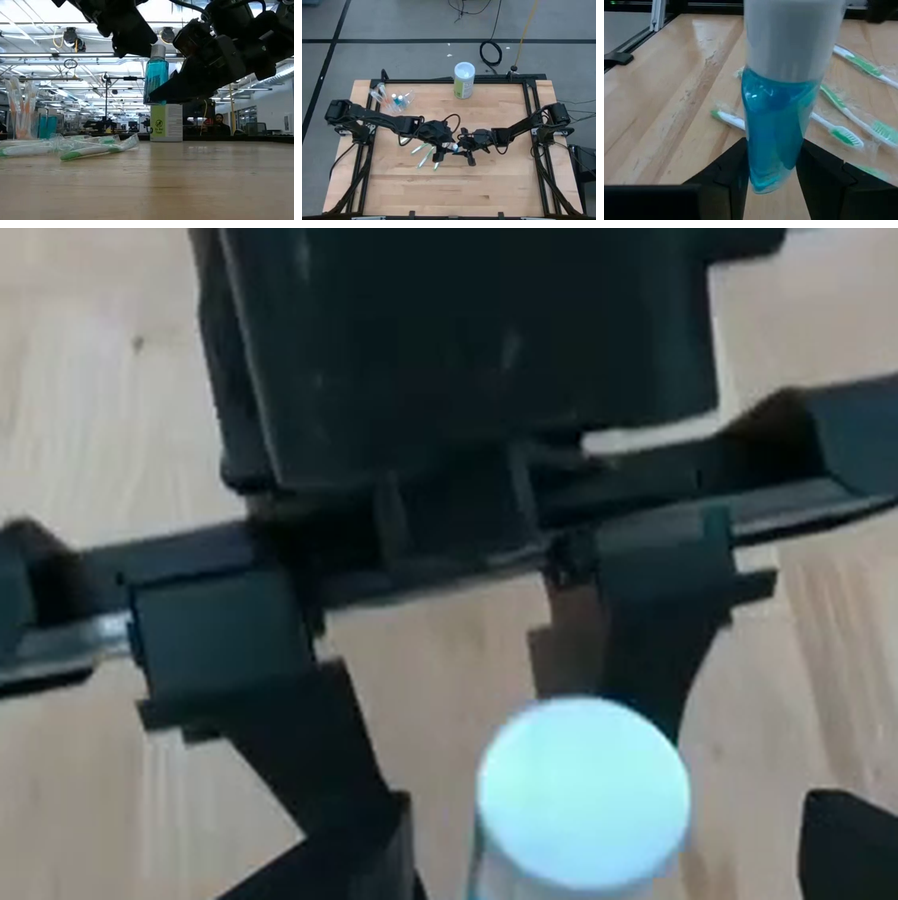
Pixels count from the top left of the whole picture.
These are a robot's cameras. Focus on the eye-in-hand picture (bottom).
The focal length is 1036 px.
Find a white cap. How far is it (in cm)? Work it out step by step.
Location: (588, 786)
Edge pixels: (475, 795), (688, 795)
Size in pixels = 688 − 475 = 213 px
Actual size ≈ 2.2 cm
Depth = focal length × actual size / size in pixels = 1036 × 2.2 / 213 = 10.7 cm
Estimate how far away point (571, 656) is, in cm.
17.6
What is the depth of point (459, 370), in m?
0.102
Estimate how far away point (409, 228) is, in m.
0.098
